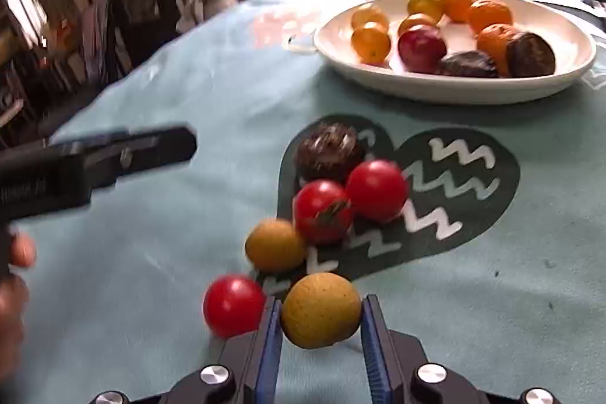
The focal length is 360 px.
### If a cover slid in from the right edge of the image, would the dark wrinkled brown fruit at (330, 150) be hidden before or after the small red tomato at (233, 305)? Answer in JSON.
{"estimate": "before"}

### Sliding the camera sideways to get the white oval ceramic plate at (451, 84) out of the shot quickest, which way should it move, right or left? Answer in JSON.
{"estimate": "left"}

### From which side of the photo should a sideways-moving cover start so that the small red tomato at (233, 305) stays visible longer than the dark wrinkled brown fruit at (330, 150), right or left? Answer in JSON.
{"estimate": "right"}

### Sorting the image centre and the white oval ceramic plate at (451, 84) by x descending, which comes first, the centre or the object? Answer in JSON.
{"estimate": "the object"}

